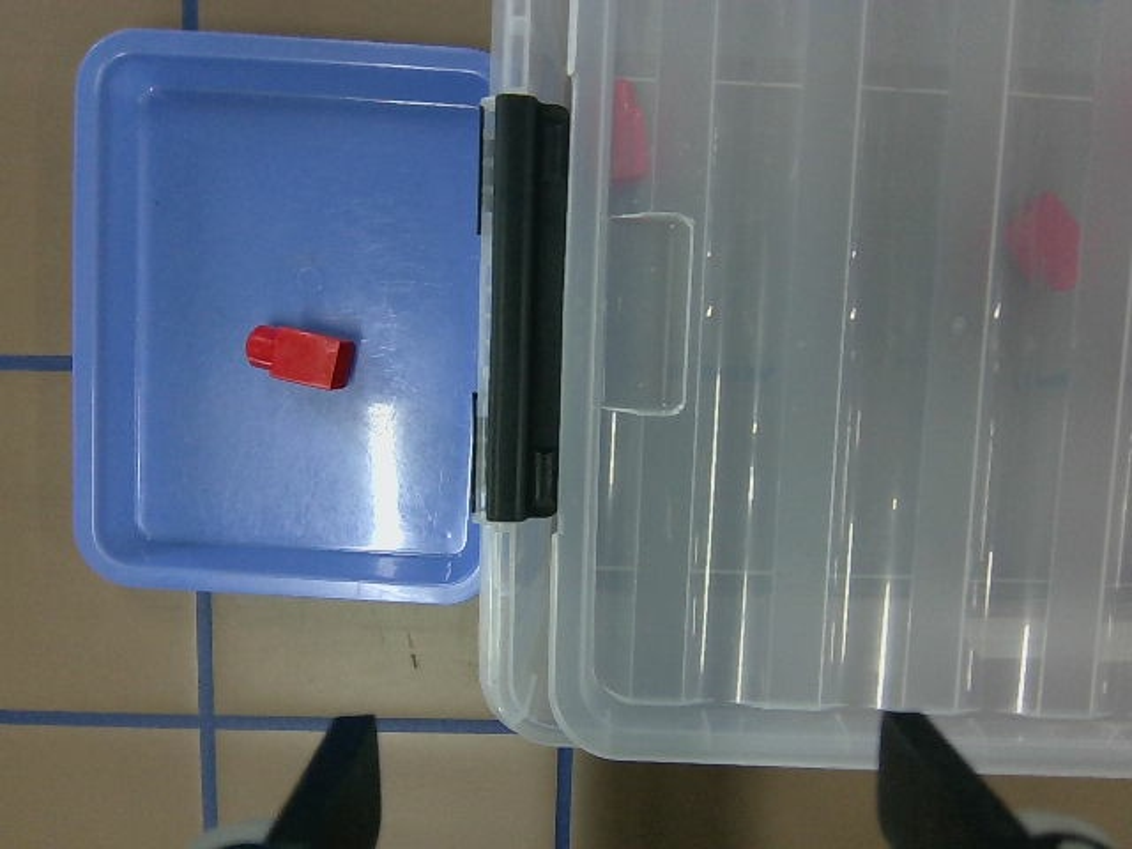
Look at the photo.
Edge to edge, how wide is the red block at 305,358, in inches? 1.2 inches
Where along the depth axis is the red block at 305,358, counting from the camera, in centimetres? 49.1 centimetres
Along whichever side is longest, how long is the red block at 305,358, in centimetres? 6.3 centimetres
